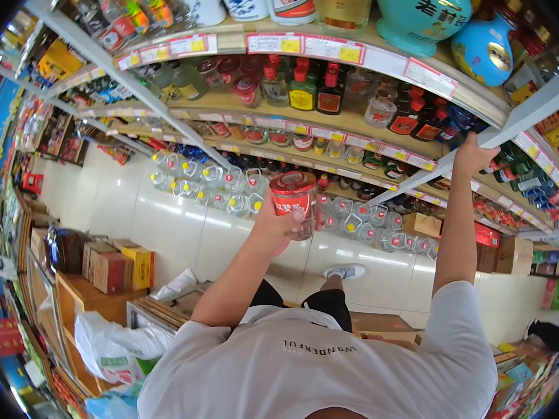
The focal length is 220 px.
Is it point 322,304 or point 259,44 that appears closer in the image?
point 259,44

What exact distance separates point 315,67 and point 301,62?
0.158ft

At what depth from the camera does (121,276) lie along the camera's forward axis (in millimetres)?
1236

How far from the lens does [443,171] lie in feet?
1.582

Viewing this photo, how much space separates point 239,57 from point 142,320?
1.098m

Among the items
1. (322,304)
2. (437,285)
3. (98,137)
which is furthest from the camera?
(98,137)

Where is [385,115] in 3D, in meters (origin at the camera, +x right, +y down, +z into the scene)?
(0.257, -0.228, 0.441)

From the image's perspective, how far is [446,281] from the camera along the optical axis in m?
0.307

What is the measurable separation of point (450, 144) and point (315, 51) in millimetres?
517

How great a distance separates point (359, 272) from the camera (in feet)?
4.370

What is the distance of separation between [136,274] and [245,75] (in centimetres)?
165.2

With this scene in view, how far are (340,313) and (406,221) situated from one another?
0.813 metres

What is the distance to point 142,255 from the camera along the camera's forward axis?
1.438m

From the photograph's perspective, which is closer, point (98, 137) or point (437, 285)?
point (437, 285)

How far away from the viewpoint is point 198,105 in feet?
1.878

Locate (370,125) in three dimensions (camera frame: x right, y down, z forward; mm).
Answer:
(242, -226, 509)

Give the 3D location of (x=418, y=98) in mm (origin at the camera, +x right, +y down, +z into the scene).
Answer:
(308, -248, 356)

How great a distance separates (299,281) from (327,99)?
1233 millimetres

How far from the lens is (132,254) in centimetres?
137.3

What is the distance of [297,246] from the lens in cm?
140.9

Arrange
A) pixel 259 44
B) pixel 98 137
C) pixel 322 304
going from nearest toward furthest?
pixel 259 44 → pixel 322 304 → pixel 98 137

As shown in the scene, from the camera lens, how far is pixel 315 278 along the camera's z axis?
1.592 m
